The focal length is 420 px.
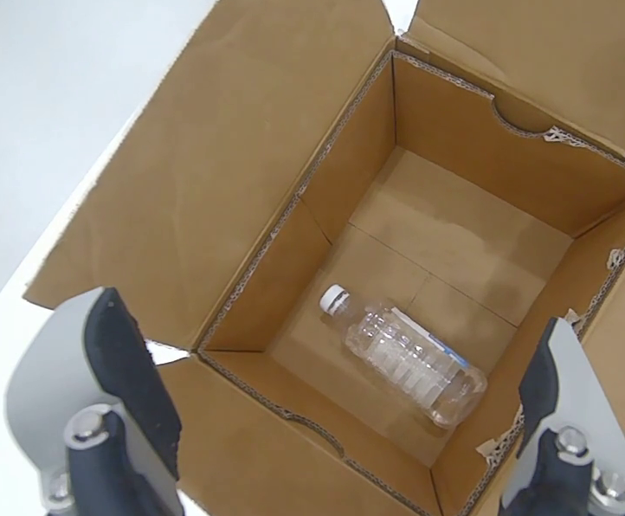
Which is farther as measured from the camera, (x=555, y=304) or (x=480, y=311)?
(x=480, y=311)

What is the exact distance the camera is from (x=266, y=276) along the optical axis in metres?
0.361

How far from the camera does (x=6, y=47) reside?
1.543 meters

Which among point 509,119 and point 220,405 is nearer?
point 220,405

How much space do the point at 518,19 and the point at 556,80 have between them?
50 mm

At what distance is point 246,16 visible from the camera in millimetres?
265

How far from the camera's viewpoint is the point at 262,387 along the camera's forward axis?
334 mm

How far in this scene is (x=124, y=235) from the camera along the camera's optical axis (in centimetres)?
26.2

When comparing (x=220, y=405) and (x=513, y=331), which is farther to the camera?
(x=513, y=331)

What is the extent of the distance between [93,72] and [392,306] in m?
1.458

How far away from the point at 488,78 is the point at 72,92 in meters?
1.506

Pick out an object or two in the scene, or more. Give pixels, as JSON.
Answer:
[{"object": "clear plastic water bottle", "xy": [407, 364]}]

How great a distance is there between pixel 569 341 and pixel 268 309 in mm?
319

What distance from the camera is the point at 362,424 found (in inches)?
16.49

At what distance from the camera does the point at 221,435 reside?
0.239 meters

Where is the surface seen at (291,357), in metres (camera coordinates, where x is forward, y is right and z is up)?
(0.458, -0.024, -0.111)

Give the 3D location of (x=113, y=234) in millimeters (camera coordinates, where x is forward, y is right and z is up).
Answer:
(258, -120, 14)

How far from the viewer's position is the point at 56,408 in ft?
0.289
